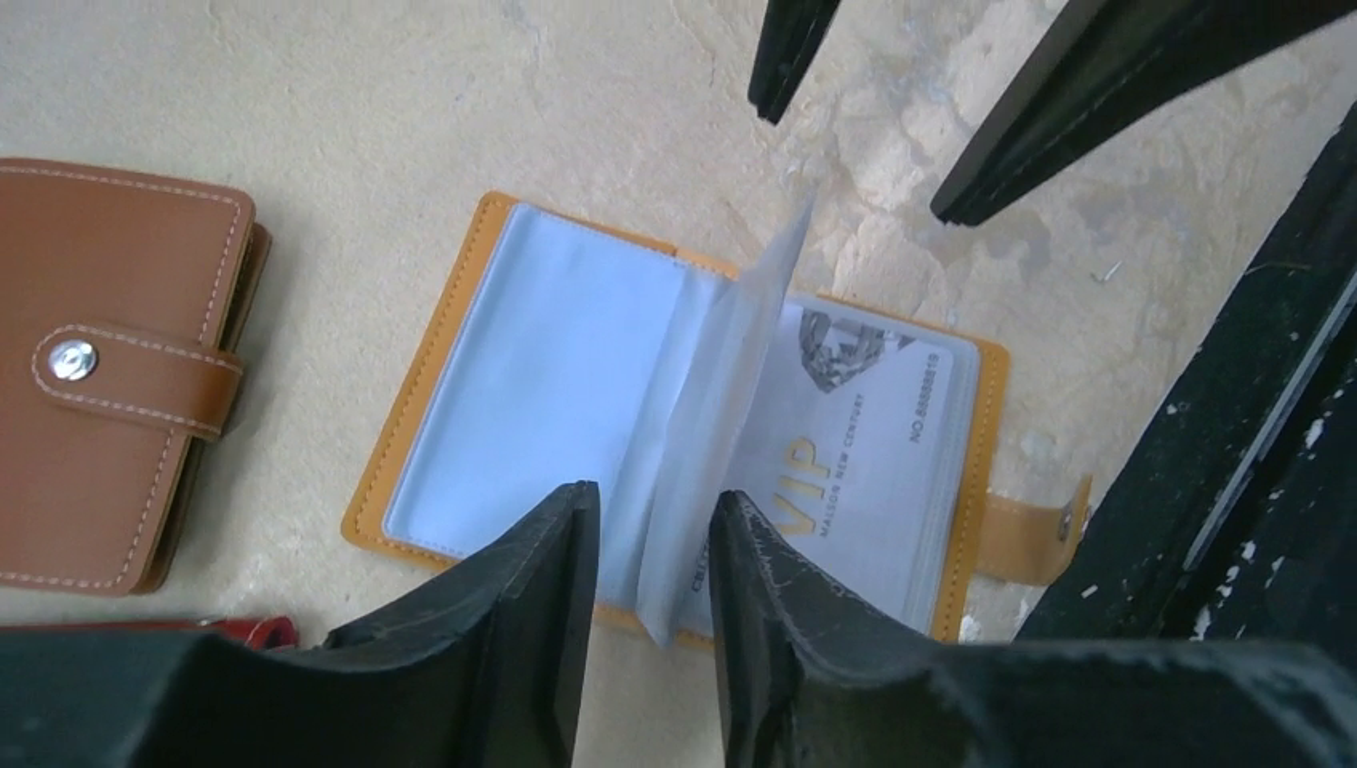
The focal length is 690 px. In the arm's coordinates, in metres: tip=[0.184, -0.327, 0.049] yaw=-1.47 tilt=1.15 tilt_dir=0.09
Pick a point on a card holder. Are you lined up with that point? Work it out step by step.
Card holder: at (572, 335)
Where the gripper would land if lowered vertically: (654, 515)
Error right in the picture ≈ -0.023 m
Error up in the picture ≈ 0.048 m
Picture right, in the arm's axes = (cos(yaw), sin(yaw)) = (cos(-1.47), sin(-1.47)) = (0.101, -0.995)
Picture up, in the arm's axes = (-sin(yaw), cos(yaw)) = (0.995, 0.101)
Move = error right · picture right + error up · picture up = -0.023 · (0.101, -0.995) + 0.048 · (0.995, 0.101) = (0.045, 0.028) m
New position = tip + move = (0.184, -0.327) + (0.045, 0.028) = (0.229, -0.299) m
Length of the move = √(0.045² + 0.028²) = 0.053 m
Lined up (within 0.02 m)? 0.053 ≥ 0.02, so no
